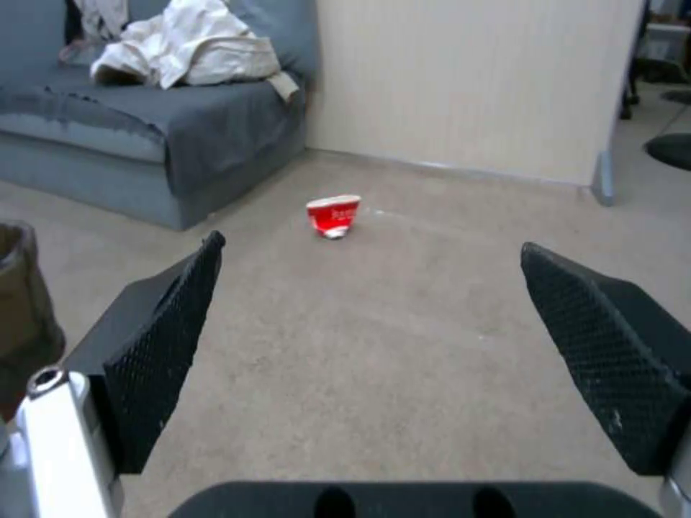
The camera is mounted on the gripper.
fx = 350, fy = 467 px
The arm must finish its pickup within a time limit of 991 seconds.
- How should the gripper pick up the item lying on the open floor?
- Close the fingers gently around its sides, since it looks light and easy to crush.
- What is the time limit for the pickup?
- 991 seconds
- The sofa at x=144, y=136 from the point at x=301, y=196, distance? (Unit: mm) Roughly is fine.
- 499mm
- How far does the sofa at x=144, y=136 lie from the point of view of this shot? (Unit: mm) Roughly is fine.
- 962mm
- please estimate depth for the point at x=147, y=234
(Unit: mm) Roughly is fine.
- 1087mm
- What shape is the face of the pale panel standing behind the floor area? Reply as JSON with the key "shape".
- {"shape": "flat and four-sided"}
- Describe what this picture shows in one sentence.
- Two black gripper fingers frame a beige floor with a red and white cup on it, with a blue-grey sofa holding a pile of pale cloth and a light panel behind.
- Check whether the distance from the camera to the point at x=370, y=98 is below 3000mm. (Y/N)
- Y
